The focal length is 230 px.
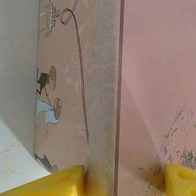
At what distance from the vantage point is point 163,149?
0.09 m

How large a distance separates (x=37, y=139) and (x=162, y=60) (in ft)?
0.30

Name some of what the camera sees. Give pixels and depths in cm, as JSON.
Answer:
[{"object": "pink tin", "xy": [184, 68], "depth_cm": 9.8}]

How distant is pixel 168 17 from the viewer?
0.09m

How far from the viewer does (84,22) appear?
0.310ft

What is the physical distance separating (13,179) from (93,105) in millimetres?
87

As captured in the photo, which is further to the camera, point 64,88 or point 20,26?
point 20,26

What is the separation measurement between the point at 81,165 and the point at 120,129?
0.02 metres

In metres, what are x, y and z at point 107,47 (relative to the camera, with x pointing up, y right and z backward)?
(0.018, 0.003, -0.080)

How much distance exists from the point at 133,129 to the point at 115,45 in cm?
3.1

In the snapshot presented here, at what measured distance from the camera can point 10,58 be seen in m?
0.14

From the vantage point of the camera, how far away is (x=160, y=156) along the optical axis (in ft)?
0.30

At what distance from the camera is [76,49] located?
0.10 m

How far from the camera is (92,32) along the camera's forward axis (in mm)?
89

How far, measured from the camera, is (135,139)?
0.09 meters

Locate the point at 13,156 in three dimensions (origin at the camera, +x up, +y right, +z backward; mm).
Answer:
(-35, -50, -143)

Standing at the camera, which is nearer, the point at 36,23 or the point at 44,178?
the point at 44,178

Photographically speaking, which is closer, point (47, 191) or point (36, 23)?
point (47, 191)
